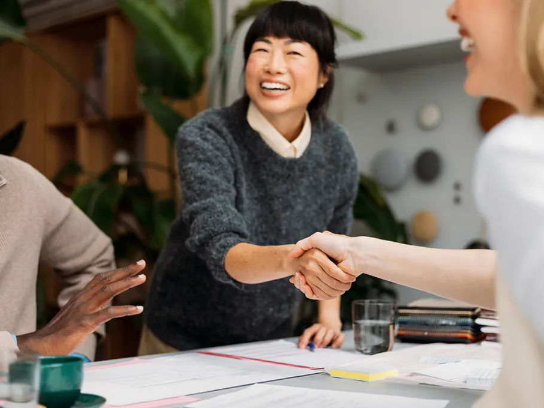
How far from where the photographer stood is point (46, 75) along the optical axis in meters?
4.35

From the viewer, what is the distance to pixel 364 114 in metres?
2.97

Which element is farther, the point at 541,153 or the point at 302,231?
the point at 302,231

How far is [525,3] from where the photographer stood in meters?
0.66

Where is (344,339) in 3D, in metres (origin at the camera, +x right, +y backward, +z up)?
(0.19, -1.69, -0.35)

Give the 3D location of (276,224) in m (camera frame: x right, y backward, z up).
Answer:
(0.01, -1.66, -0.05)

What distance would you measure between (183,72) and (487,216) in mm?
2346

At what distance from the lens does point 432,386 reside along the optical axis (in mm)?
1122

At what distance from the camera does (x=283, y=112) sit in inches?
65.8

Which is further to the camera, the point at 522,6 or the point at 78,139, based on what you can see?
the point at 78,139

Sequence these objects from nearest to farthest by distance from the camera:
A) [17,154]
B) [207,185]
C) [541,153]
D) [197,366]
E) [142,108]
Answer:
[541,153] < [197,366] < [207,185] < [142,108] < [17,154]

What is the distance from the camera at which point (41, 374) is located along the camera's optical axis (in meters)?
0.81

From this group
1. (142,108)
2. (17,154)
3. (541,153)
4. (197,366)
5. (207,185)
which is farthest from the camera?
(17,154)

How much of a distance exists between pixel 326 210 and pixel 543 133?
45.4 inches

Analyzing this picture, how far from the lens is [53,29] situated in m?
4.26

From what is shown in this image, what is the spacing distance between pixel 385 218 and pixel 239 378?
5.10 ft

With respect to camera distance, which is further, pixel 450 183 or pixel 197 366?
pixel 450 183

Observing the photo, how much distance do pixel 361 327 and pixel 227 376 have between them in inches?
17.0

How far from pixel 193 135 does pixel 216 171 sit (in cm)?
11

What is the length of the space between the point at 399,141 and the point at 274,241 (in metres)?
1.36

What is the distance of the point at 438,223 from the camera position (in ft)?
8.94

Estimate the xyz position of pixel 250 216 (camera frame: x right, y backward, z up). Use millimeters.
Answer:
(-53, -1631, -32)

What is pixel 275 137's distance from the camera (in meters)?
1.68
